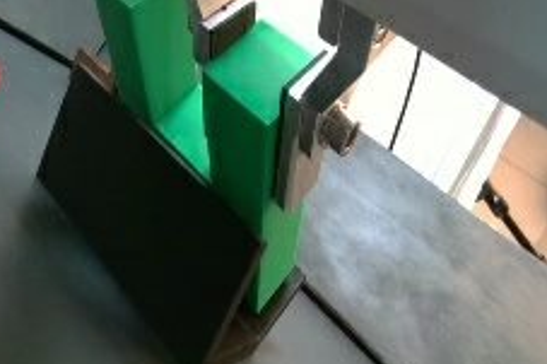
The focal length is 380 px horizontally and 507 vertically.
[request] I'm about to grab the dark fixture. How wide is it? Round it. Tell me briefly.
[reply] roughly 5 centimetres
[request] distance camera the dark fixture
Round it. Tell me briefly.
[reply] 16 centimetres from the camera.
